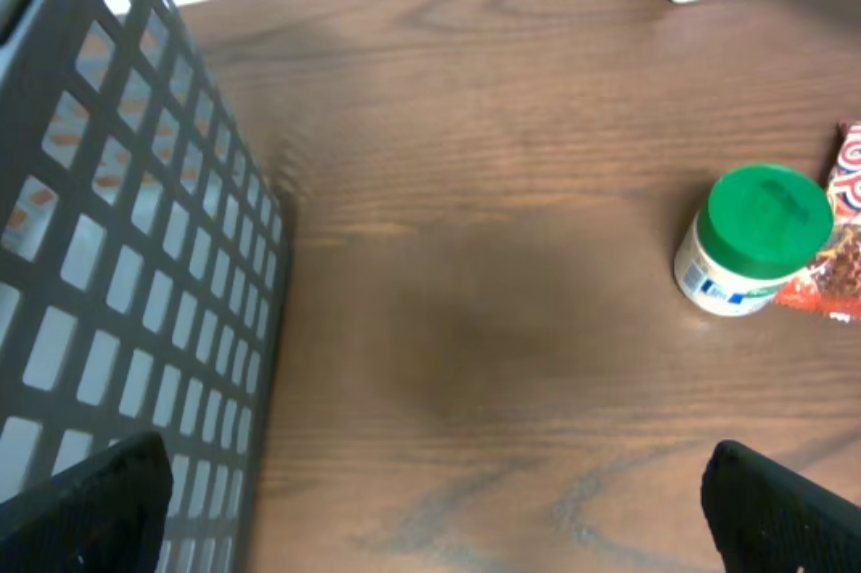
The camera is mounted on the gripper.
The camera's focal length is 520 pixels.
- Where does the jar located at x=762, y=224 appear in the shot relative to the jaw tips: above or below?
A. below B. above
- B. above
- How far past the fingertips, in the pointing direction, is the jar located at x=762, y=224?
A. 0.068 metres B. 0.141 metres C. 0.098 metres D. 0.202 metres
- D. 0.202 metres
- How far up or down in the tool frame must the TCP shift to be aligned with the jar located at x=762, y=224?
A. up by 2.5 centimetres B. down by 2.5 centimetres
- B. down by 2.5 centimetres
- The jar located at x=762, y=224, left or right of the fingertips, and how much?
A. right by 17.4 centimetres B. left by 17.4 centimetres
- A. right by 17.4 centimetres
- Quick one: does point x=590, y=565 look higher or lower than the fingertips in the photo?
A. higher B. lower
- B. lower
